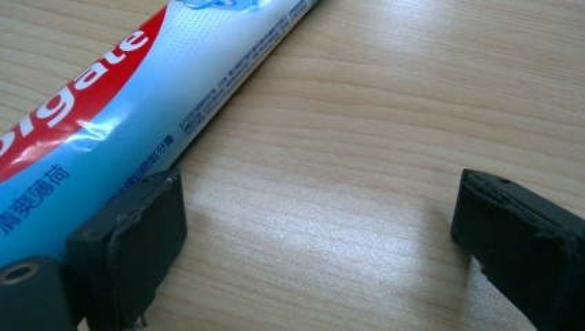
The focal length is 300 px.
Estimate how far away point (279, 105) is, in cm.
12.6
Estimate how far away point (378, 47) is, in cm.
14.1
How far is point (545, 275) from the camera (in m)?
0.06
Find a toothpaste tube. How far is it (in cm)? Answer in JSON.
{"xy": [111, 131], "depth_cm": 8.3}
